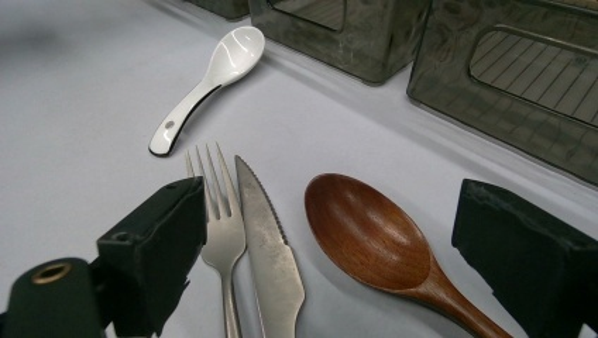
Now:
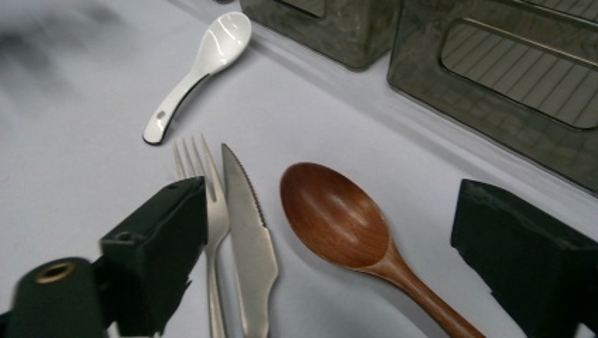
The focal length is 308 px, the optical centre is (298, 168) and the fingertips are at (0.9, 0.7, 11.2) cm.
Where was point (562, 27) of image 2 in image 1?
out of view
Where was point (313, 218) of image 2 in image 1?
[342, 235]
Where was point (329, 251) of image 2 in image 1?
[362, 271]
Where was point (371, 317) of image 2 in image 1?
out of view
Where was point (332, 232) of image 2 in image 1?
[364, 250]
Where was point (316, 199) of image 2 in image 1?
[344, 213]
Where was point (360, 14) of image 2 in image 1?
[380, 27]
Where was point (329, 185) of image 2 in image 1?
[358, 198]
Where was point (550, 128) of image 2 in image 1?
[586, 137]
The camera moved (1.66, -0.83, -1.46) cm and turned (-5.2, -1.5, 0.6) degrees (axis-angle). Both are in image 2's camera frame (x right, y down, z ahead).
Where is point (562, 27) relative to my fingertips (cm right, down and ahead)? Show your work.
In image 1: out of view, so can't triangulate
Depth by eye ≈ 12.9 cm
Right of the camera = (x - centre x) × depth / focal length = (562 - 298) × 12.9 / 308 = 11.1 cm
Down from the camera = (y - centre y) × depth / focal length = (27 - 168) × 12.9 / 308 = -5.9 cm
From the fingertips = (right, down, depth) - fingertips = (11.1, -5.9, 12.9) - (0.9, 0.7, 11.2) = (10.2, -6.6, 1.7) cm
Would closing now pinch that exact spot? no
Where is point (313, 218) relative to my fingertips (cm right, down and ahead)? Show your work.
In image 1: (342, 235)
Lens distortion: small
Corrected for the turn = (342, 235) rotated by (5.2, 1.5, -0.6) degrees = (350, 206)
Parallax in x = 350 - 313 = 37 px
Pixels from centre = 350 - 298 = 52 px
Depth = (focal length × move right - pixels from centre × move ahead) / parallax = (308 × 1.66 - 52 × (-1.46)) / 37 = (511.28 - (-75.92)) / 37 = 587.2 / 37 = 15.9 cm
Right of the camera = (x - centre x) × depth / focal length = (313 - 298) × 15.9 / 308 = 0.8 cm
Down from the camera = (y - centre y) × depth / focal length = (218 - 168) × 15.9 / 308 = 2.6 cm
From the fingertips = (right, down, depth) - fingertips = (0.8, 2.6, 15.9) - (0.9, 0.7, 11.2) = (-0.1, 1.9, 4.7) cm
Would closing now pinch that exact spot? no
